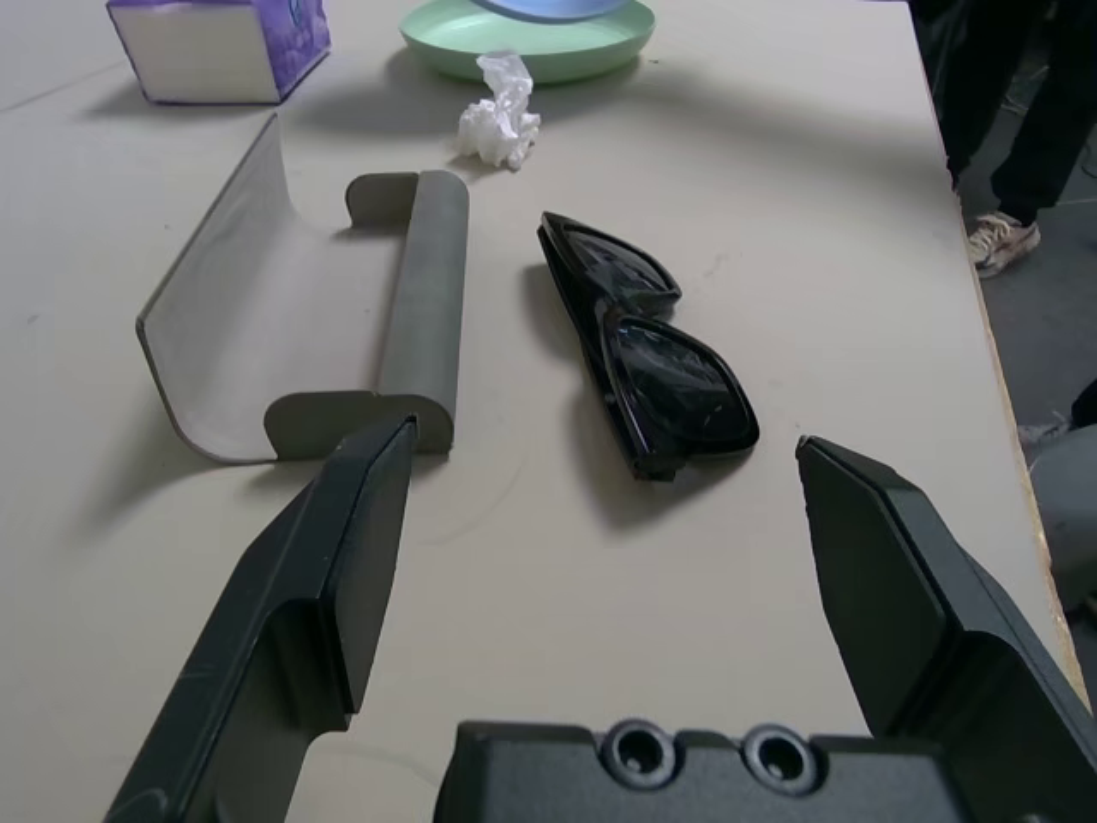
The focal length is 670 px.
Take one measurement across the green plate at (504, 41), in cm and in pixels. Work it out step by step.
Actual span ≈ 16.8 cm
Edges: (405, 41), (645, 43)
Apparent span = sqrt((645 - 405)^2 + (43 - 41)^2) = 240 px
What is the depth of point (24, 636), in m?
0.181
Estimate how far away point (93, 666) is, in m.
0.175
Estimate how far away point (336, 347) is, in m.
0.261
